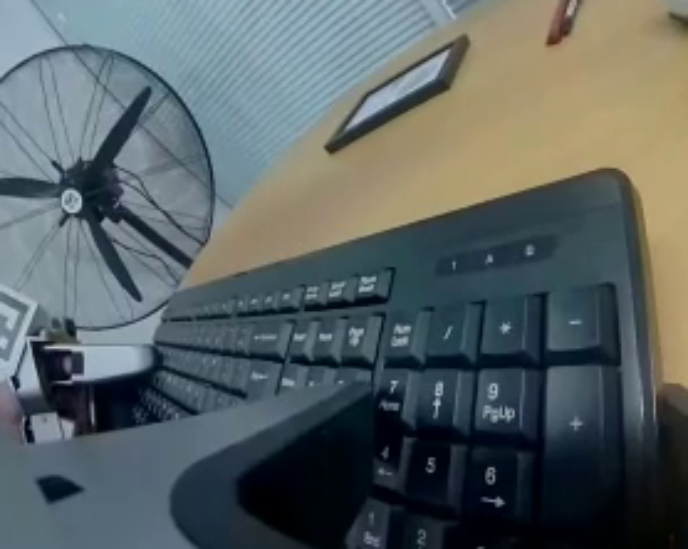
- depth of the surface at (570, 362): 0.084 meters.
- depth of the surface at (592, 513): 0.068 meters.
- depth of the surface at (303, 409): 0.096 meters.
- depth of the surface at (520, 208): 0.104 meters.
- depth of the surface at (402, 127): 0.386 meters.
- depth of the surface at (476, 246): 0.111 meters.
